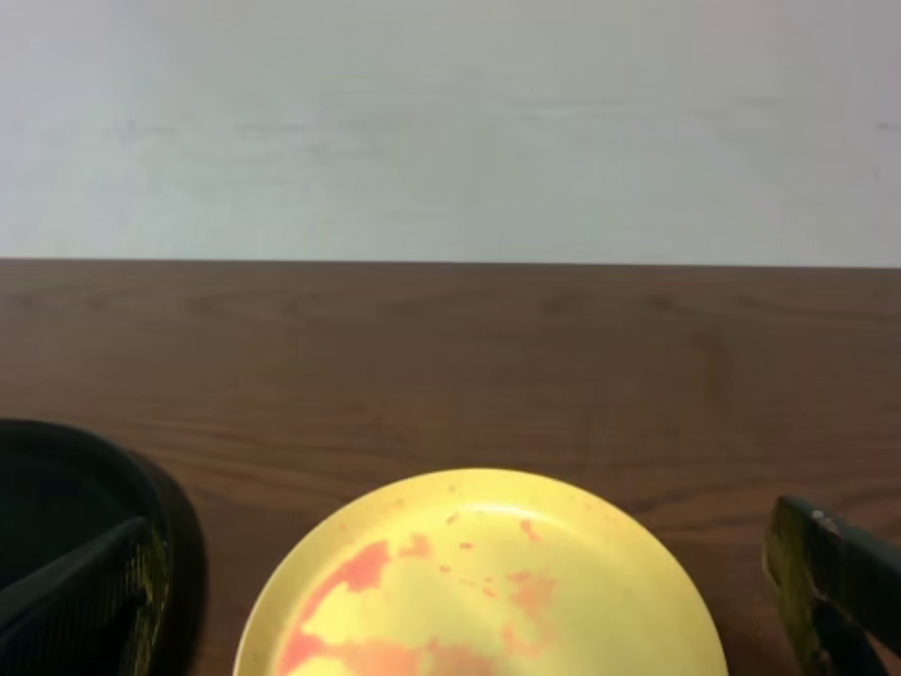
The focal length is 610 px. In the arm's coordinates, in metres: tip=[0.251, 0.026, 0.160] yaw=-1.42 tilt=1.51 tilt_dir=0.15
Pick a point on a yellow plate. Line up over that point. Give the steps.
Yellow plate: pixel (481, 575)
Where the gripper would land: below the picture
Gap right in the picture ≈ 0.007 m
Gap up in the picture ≈ 0.128 m
Picture right, in the arm's axes = (cos(yaw), sin(yaw)) = (cos(-1.42), sin(-1.42)) = (0.150, -0.989)
Picture up, in the arm's axes = (-sin(yaw), cos(yaw)) = (0.989, 0.150)
Move = gap right * picture right + gap up * picture up = 0.007 * (0.150, -0.989) + 0.128 * (0.989, 0.150) = (0.128, 0.012) m
New position = tip + move = (0.251, 0.026) + (0.128, 0.012) = (0.379, 0.038) m
Length of the move = sqrt(0.128^2 + 0.012^2) = 0.129 m
Lined up to begin with (within 0.02 m)? 0.129 >= 0.02, so no
